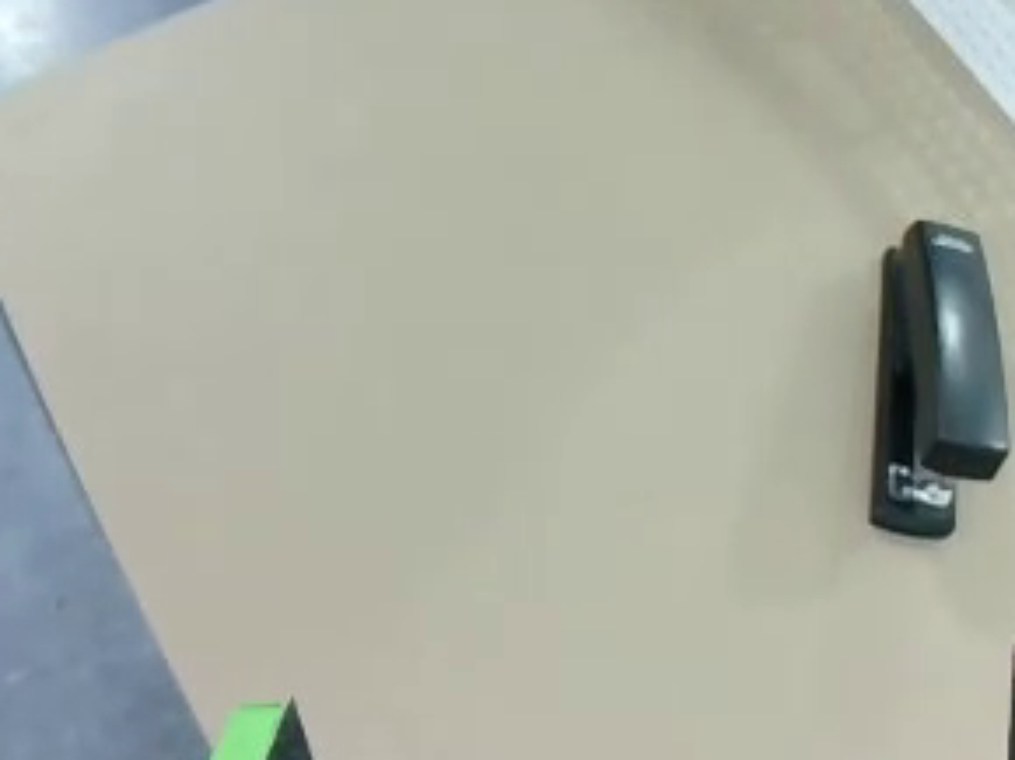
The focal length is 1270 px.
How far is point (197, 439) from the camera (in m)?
0.438
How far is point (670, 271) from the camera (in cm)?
49.4
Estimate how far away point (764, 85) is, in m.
0.544
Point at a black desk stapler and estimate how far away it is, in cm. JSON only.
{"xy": [946, 408], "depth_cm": 42.0}
